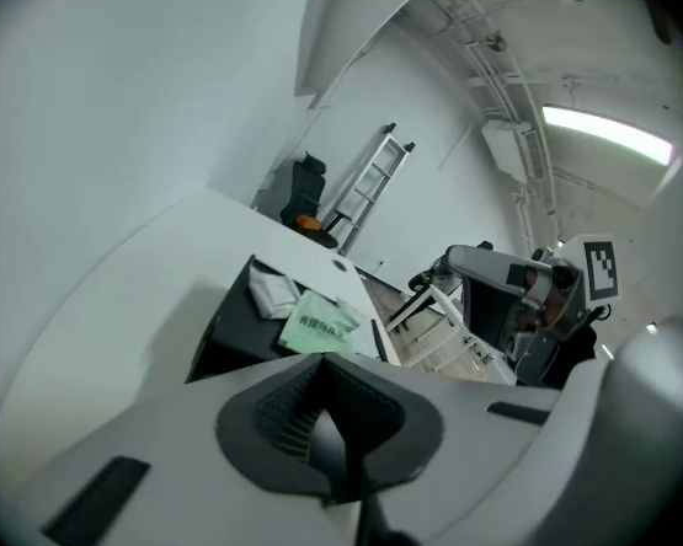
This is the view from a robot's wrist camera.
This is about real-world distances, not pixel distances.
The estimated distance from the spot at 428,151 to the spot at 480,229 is 212 cm.
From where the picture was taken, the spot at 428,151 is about 219 cm away.
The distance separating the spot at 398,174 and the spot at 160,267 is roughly 268 cm.
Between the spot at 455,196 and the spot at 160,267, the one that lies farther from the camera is the spot at 455,196.
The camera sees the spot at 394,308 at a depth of 304 cm.
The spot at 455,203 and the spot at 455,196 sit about 13 cm from each other.
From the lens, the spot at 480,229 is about 332 cm away.
